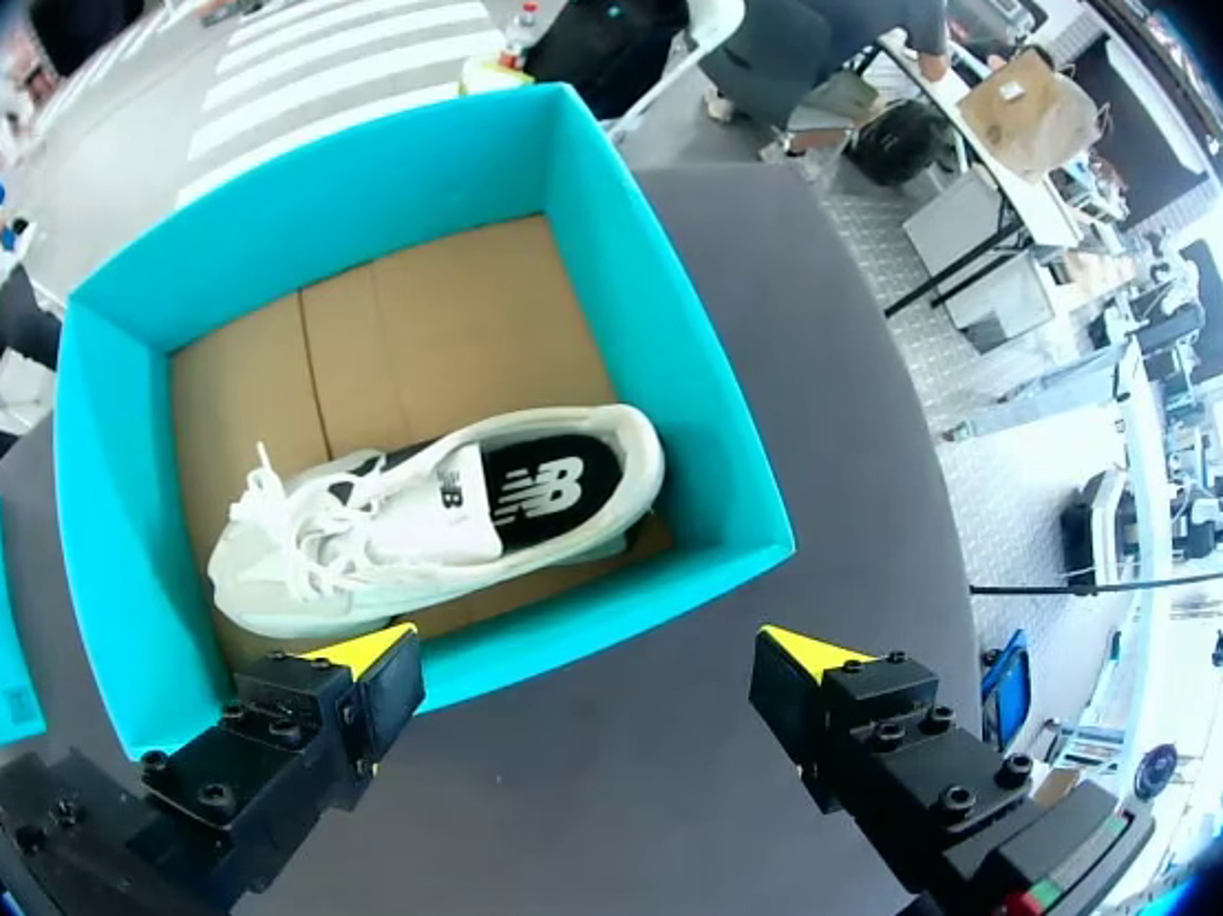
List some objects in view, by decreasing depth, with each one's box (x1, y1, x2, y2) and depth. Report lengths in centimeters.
black backpack: [848, 102, 954, 185], 127.8 cm
brown cardboard box: [172, 216, 669, 638], 30.9 cm
white sneaker: [208, 406, 664, 638], 20.4 cm

